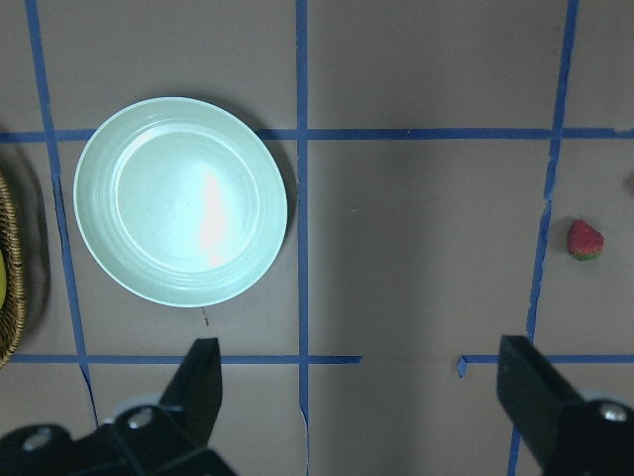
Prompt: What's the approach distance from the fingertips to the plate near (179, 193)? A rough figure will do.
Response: ~29 centimetres

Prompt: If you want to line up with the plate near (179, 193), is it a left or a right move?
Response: left

